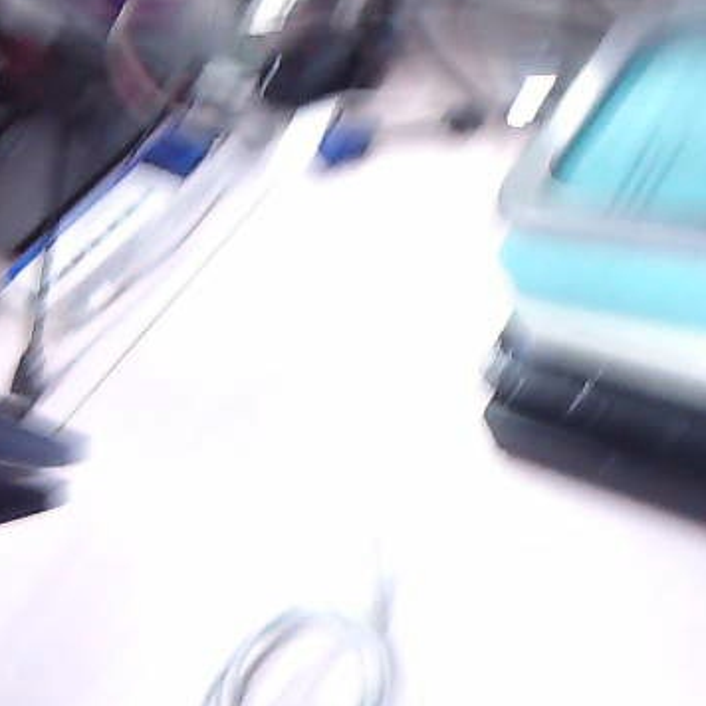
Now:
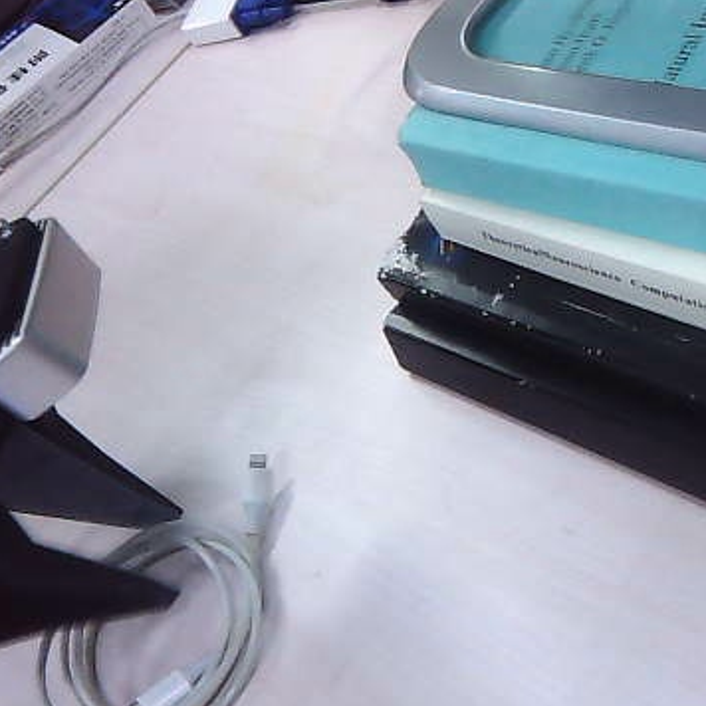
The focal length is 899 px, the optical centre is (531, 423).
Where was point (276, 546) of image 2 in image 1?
[399, 615]
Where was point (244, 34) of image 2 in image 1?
[332, 163]
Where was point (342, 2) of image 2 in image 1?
[418, 130]
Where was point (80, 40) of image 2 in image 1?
[184, 175]
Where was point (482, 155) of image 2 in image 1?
[571, 269]
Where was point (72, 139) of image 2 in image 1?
[183, 264]
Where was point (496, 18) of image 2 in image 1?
[576, 153]
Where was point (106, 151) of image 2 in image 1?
[214, 273]
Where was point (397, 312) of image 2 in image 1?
[496, 399]
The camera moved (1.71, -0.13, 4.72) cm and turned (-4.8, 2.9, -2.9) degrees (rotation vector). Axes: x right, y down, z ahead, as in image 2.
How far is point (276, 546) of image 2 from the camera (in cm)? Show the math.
Match in image 1: (399, 615)
Lens distortion: small
Without the rotation = (399, 615) rotated by (4.8, -2.9, 2.9) degrees = (347, 531)
Disparity in x = 347 - 276 = 71 px
Pixels from centre = 347 - 531 = -184 px
Depth = (focal length * move right - pixels from centre * move ahead) / disparity = (899 * 1.71 - (-184) * 4.72) / 71 = (1537.29 - (-868.48)) / 71 = 2405.77 / 71 = 33.9 cm
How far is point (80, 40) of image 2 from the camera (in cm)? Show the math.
Match in image 1: (184, 175)
Lens distortion: small
Without the rotation = (184, 175) rotated by (4.8, -2.9, 2.9) degrees = (136, 66)
Disparity in x = 136 - 80 = 56 px
Pixels from centre = 136 - 531 = -395 px
Depth = (focal length * move right - pixels from centre * move ahead) / disparity = (899 * 1.71 - (-395) * 4.72) / 56 = (1537.29 - (-1864.4)) / 56 = 3401.69 / 56 = 60.7 cm
